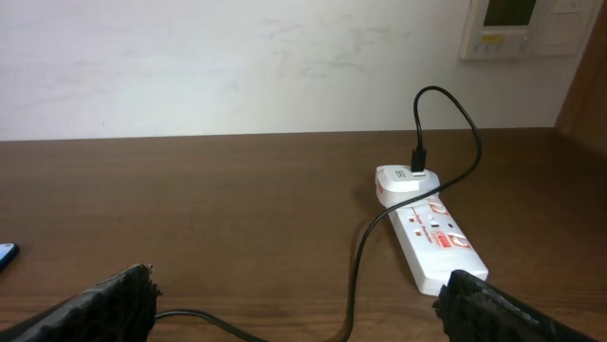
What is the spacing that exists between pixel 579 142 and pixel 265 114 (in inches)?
23.40

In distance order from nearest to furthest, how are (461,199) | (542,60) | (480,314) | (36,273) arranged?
(480,314)
(36,273)
(461,199)
(542,60)

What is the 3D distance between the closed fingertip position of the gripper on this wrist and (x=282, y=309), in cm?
20.3

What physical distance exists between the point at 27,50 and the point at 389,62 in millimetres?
635

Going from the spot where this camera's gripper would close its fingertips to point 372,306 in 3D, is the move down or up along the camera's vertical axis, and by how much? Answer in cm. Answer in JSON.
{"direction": "down", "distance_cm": 8.8}

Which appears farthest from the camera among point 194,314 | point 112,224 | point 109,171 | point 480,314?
point 109,171

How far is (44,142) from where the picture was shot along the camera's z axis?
1.980 feet

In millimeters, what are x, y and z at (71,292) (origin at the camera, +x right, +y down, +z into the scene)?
(-222, 118, 295)

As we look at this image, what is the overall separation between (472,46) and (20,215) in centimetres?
74.2

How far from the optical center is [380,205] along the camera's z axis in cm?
40.8

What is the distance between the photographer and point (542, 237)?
349 mm

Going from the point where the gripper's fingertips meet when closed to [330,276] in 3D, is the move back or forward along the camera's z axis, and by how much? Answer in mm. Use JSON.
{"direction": "forward", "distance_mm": 213}

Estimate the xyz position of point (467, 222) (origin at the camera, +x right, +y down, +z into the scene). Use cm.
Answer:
(20.5, 6.4, 37.7)

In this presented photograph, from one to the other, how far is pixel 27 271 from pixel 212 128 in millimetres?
367

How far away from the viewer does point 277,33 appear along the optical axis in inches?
20.89

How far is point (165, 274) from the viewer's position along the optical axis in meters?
0.31

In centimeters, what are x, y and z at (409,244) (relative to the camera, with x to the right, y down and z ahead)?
(11.1, 7.6, 31.5)

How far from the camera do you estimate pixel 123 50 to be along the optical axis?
0.53 meters

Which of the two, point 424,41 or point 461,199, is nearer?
point 461,199

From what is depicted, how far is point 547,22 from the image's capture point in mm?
527

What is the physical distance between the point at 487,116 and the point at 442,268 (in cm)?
46.8

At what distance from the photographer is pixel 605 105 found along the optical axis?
0.53 m

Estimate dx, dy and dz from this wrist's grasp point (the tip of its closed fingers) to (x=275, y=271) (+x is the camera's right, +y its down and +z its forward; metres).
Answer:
(-0.026, 0.068, 0.220)

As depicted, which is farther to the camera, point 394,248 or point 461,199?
point 461,199

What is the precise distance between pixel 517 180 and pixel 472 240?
0.18 m

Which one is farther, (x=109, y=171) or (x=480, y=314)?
(x=109, y=171)

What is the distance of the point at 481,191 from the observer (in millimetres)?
434
